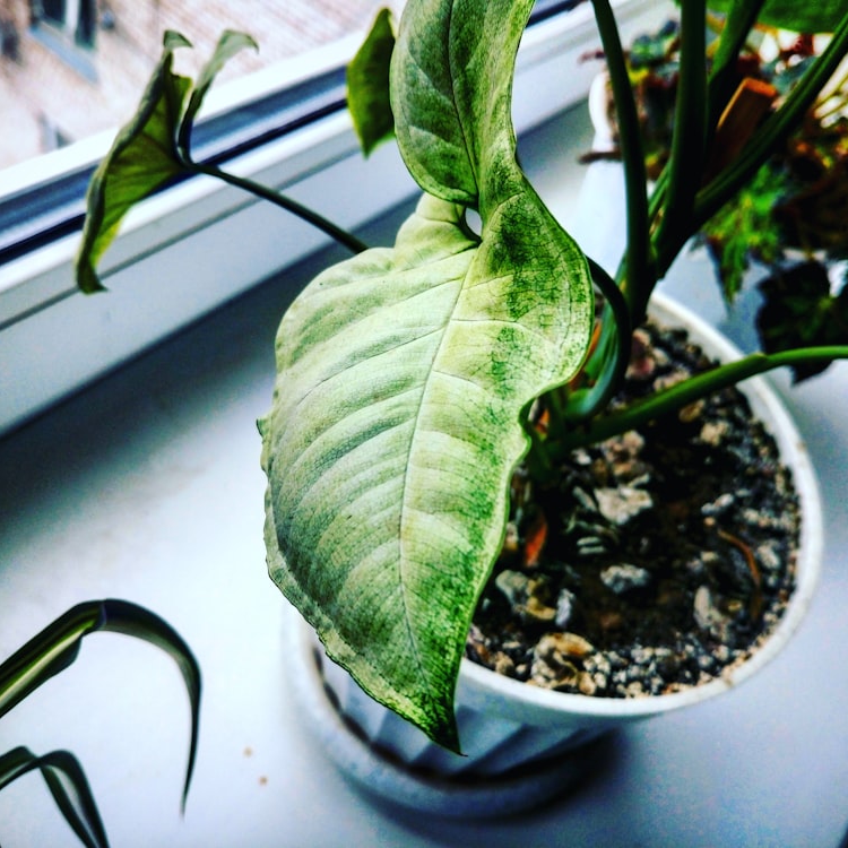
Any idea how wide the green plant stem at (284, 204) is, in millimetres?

My estimate is 4 mm.

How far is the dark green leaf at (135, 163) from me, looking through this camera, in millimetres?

Estimated at 296 mm.

